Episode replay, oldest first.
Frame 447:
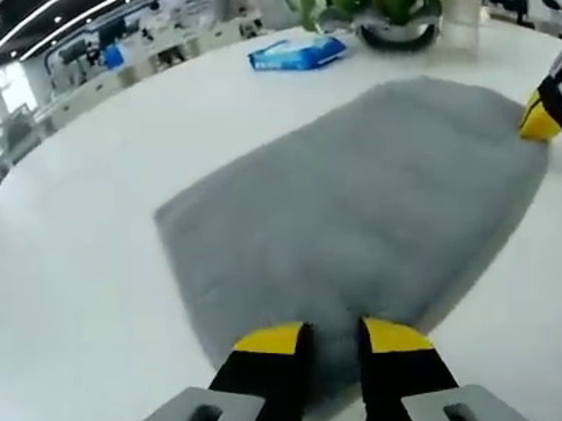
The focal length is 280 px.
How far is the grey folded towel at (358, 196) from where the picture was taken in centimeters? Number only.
17.1
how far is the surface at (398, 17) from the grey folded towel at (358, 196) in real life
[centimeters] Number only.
40.5
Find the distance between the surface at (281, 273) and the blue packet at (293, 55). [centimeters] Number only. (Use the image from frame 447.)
42.1
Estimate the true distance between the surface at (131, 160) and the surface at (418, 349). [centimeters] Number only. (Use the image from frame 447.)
37.9
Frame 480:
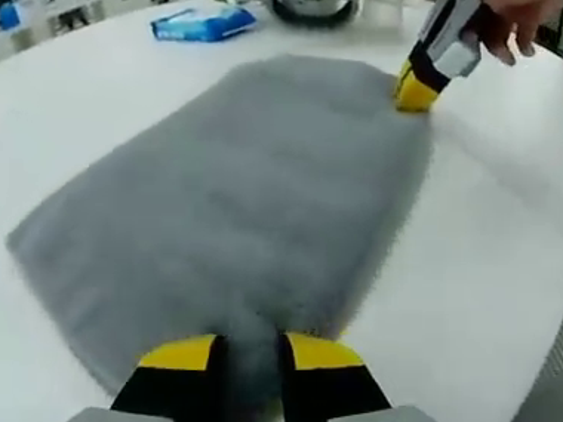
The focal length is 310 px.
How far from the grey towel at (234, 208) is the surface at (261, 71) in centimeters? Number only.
18.4
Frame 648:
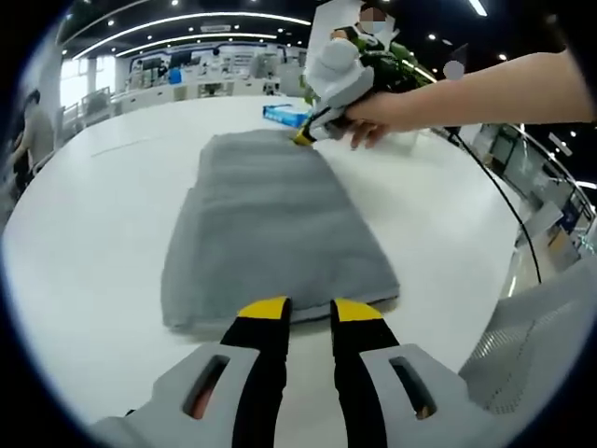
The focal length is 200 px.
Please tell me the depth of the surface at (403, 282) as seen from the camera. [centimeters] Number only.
16.9
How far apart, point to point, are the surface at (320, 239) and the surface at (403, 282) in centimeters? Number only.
9.3
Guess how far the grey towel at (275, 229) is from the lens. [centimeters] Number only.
17.5
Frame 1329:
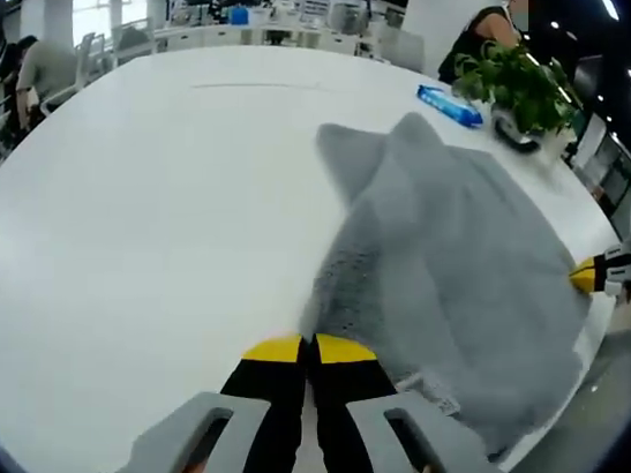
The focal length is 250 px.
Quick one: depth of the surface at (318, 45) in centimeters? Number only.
200.2
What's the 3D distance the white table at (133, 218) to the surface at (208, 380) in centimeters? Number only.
13.5
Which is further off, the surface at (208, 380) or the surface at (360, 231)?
surface at (360, 231)
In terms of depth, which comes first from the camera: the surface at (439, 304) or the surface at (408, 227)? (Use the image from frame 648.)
surface at (439, 304)
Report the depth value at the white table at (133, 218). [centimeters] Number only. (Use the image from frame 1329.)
15.3
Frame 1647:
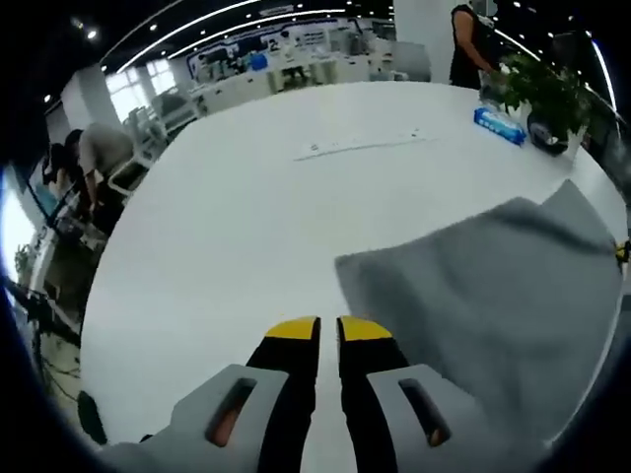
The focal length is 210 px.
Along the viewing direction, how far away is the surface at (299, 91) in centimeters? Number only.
71.6
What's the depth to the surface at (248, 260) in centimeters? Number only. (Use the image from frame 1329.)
15.0
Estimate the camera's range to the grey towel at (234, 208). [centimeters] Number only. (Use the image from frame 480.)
17.0
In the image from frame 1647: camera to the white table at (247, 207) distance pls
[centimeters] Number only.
27.9
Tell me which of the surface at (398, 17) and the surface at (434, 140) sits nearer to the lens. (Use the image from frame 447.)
surface at (434, 140)
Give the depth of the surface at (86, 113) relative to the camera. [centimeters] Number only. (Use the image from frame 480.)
28.4
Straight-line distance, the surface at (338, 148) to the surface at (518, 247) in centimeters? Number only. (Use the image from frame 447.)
14.7
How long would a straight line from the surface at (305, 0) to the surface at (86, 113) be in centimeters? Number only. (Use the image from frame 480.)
39.6
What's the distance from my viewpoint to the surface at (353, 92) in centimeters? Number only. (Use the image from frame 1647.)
62.0
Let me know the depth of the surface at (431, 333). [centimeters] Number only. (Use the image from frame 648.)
12.7
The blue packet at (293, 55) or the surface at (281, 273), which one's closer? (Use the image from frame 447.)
surface at (281, 273)
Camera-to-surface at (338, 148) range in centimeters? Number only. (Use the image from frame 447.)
20.9
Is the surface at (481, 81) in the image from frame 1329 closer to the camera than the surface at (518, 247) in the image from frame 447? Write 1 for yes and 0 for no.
0
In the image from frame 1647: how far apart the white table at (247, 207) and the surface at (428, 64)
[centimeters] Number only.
252.9
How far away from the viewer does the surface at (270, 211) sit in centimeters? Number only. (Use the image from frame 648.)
18.9
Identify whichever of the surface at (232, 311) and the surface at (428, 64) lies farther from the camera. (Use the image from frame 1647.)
surface at (428, 64)
